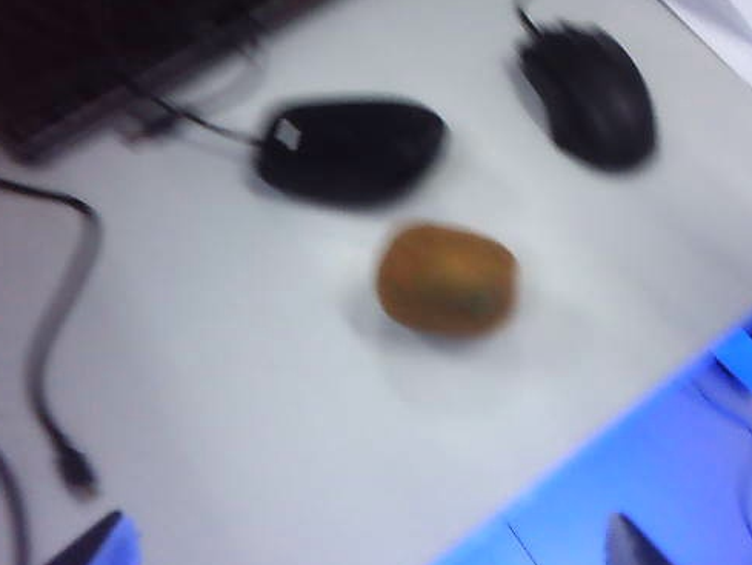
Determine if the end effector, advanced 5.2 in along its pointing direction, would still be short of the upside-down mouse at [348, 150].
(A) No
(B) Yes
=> B
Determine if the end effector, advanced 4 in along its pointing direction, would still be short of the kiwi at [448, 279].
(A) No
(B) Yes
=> B
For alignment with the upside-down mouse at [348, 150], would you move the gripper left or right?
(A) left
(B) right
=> A
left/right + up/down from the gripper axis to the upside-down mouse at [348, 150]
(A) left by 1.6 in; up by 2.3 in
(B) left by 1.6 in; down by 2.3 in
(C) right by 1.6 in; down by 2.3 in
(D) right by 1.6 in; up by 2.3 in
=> B
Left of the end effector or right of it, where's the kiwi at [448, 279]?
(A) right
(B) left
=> A
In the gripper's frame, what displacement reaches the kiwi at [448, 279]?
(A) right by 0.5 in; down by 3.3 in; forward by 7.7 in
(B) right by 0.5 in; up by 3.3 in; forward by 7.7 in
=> A
